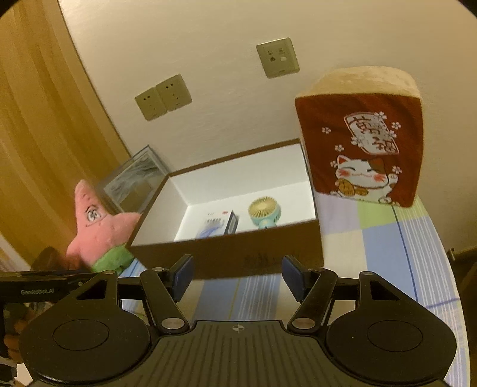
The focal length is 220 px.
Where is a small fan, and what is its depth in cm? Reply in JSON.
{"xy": [264, 210], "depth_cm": 45.2}
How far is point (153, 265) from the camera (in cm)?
40.7
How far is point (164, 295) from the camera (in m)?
0.072
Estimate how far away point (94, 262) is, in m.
0.442
